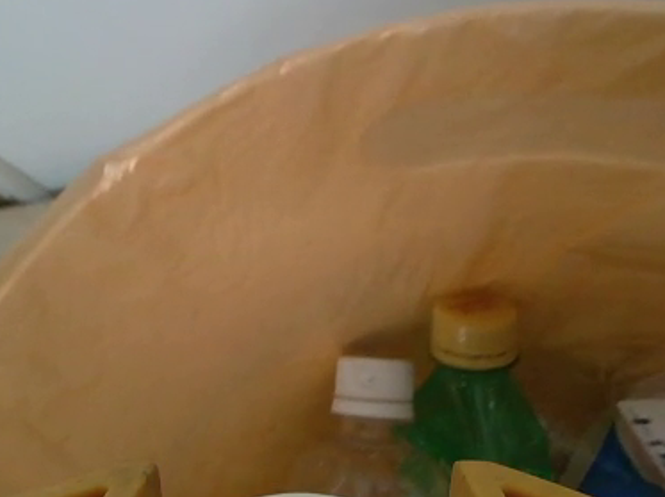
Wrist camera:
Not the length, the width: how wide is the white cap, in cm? 2.8 cm
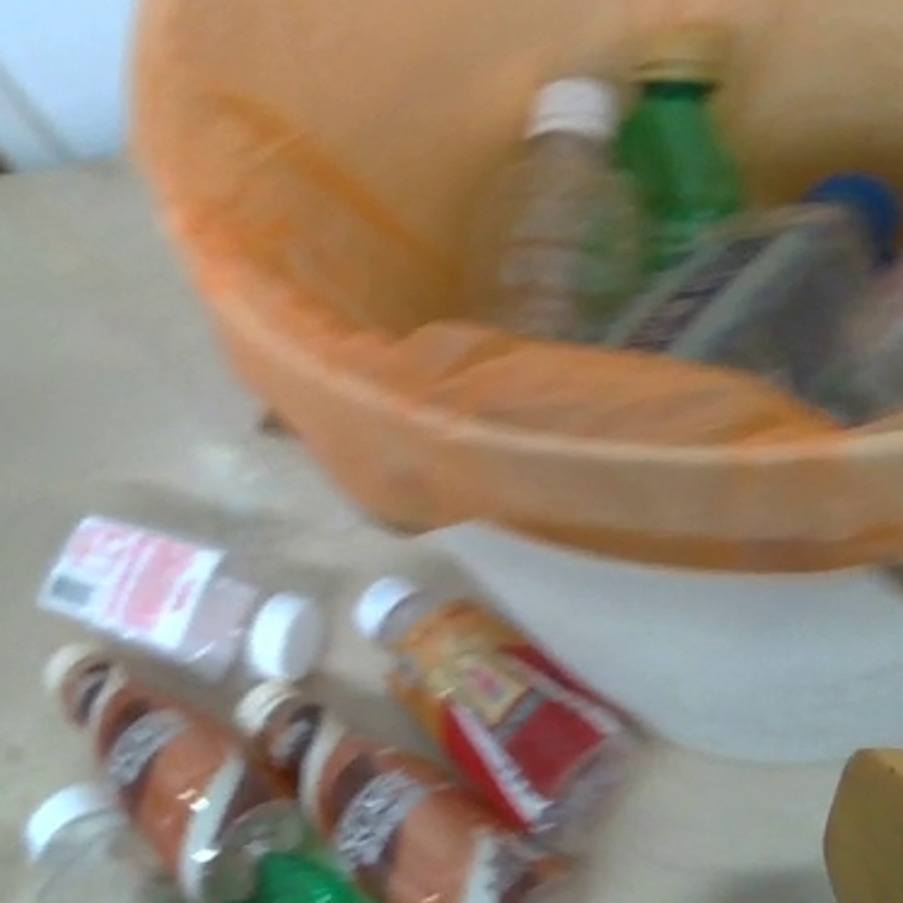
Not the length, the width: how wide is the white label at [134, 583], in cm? 5.5 cm
